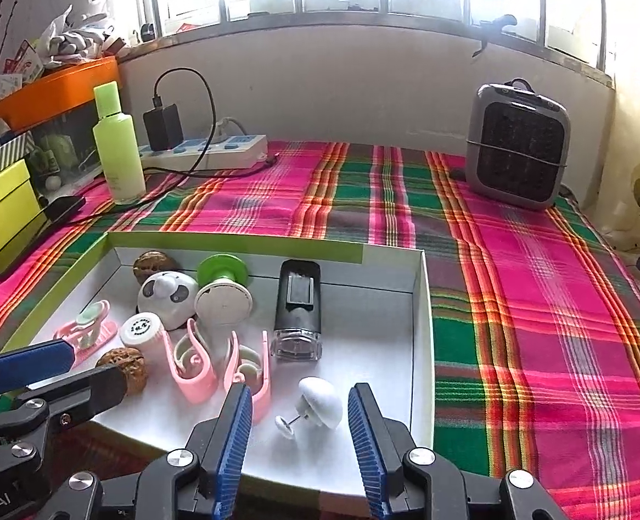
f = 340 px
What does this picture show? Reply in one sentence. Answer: Robot gripper jaws with blue pads are in front of a shallow white box of small items, including pink clips and walnut-like objects, on a colourful plaid cloth, with a bottle, a power strip and a grey device behind it.
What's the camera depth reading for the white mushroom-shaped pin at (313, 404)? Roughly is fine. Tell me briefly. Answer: It's about 131 mm away.
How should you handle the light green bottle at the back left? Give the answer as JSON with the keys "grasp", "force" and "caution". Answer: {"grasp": "close the jaws around the sides of the body, below the cap", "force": "gentle but firm", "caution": "keep it upright and avoid snagging the nearby black cable"}
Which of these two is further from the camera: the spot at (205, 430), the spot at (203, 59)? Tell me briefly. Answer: The farther one is the spot at (203, 59).
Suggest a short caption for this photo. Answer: Small items in a box on plaid cloth
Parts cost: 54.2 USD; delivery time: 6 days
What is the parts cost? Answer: 54.2 USD
